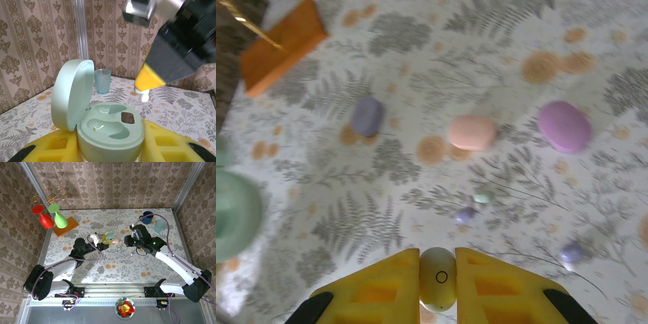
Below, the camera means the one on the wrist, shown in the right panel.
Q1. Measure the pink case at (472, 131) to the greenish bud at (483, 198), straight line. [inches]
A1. 3.1 inches or so.

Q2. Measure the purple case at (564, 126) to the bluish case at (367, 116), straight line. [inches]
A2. 10.2 inches or so.

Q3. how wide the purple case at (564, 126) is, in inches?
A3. I'd say 2.4 inches.

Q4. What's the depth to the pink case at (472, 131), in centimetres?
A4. 31.2 centimetres from the camera.

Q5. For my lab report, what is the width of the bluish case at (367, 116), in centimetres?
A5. Maybe 4.6 centimetres.

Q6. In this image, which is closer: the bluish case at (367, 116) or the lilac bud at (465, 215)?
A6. The lilac bud, it seems.

